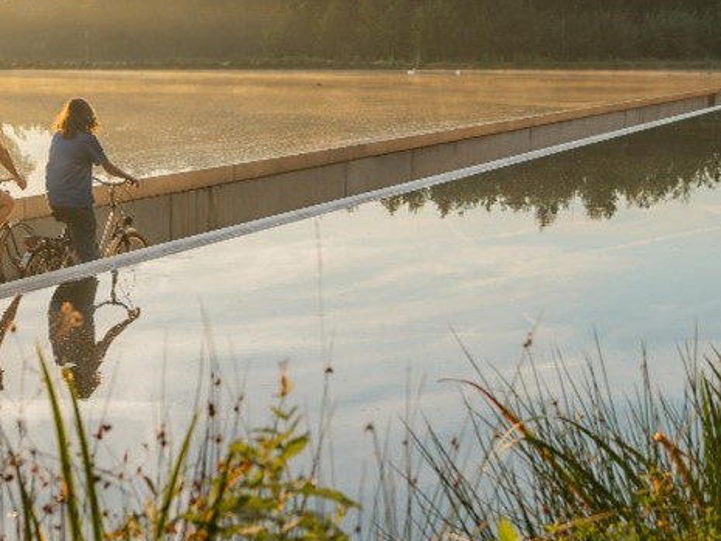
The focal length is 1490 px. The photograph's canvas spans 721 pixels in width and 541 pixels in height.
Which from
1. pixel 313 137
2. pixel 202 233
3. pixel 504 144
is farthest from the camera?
pixel 313 137

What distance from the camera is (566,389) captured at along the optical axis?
8.13m

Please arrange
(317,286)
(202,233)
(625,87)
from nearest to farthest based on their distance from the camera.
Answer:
(317,286) → (202,233) → (625,87)

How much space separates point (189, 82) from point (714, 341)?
223 ft

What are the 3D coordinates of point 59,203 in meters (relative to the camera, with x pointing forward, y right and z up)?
(12.23, -2.50, 0.55)

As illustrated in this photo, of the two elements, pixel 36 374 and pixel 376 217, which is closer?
pixel 36 374

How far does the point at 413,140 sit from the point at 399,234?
8.72m

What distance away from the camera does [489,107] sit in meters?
48.7

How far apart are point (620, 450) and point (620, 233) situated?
10.0 meters

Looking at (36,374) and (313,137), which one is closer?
(36,374)

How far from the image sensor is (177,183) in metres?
16.8

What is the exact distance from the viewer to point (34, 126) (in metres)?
42.0

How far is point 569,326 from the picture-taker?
10550 millimetres

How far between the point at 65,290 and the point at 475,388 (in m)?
4.77

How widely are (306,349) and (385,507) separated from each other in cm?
344

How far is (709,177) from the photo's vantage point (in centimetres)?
2338

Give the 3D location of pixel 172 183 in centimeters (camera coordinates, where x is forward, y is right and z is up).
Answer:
(1671, -211, 98)

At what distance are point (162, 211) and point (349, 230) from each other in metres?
2.21

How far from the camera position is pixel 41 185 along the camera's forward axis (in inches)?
898

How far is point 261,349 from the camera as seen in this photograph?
9.23 m

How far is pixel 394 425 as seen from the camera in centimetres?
758

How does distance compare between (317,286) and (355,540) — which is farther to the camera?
(317,286)

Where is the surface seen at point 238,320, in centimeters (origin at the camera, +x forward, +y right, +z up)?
(1032, -85, -34)
